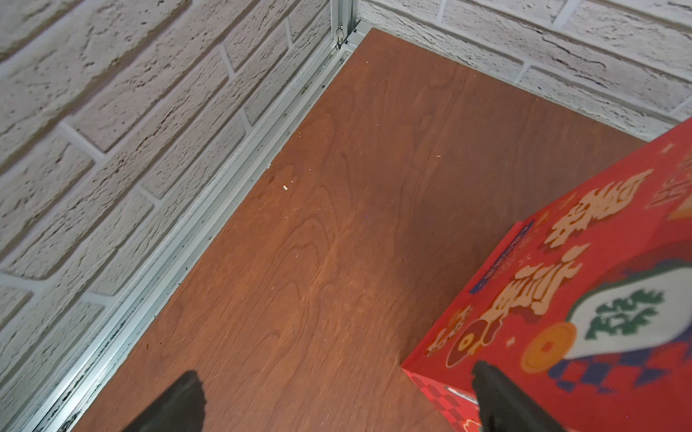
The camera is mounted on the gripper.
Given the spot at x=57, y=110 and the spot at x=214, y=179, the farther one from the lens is the spot at x=214, y=179.
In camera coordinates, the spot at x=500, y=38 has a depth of 42.3 cm.
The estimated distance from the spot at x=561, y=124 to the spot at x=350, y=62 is 31.0 cm.
